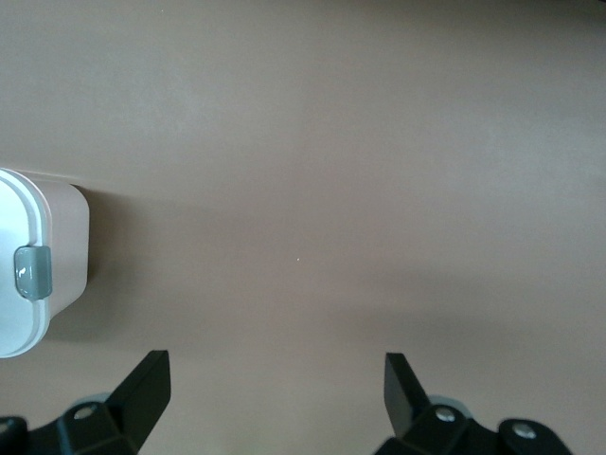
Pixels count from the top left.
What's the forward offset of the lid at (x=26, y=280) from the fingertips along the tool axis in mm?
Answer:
approximately 278 millimetres
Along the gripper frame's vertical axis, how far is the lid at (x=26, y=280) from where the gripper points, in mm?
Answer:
34 millimetres down
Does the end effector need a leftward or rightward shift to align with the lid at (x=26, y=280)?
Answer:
left
